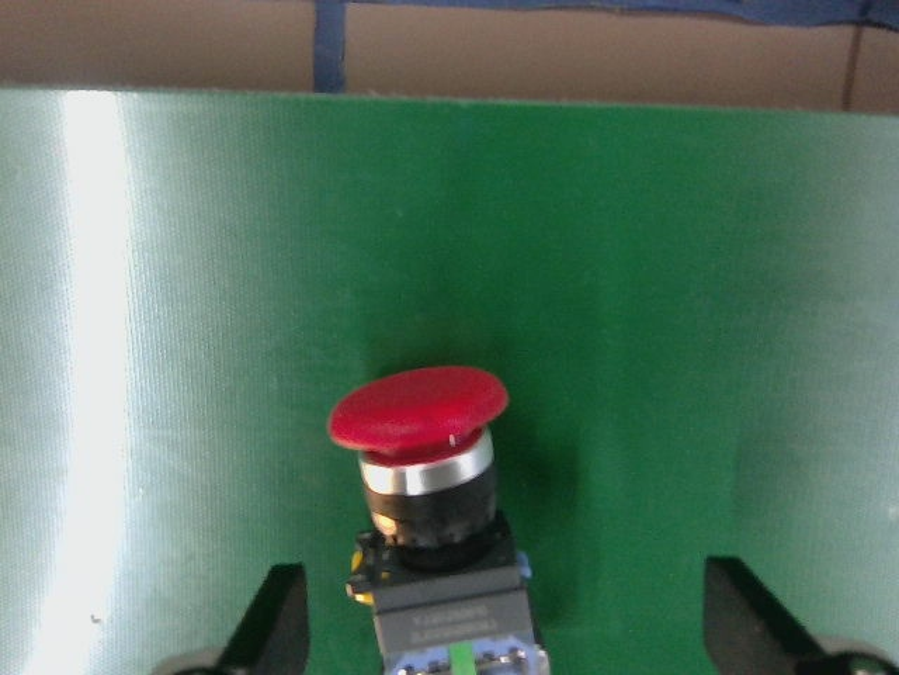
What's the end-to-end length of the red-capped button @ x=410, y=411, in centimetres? 3.9 cm
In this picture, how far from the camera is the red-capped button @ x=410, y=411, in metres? 0.134 m
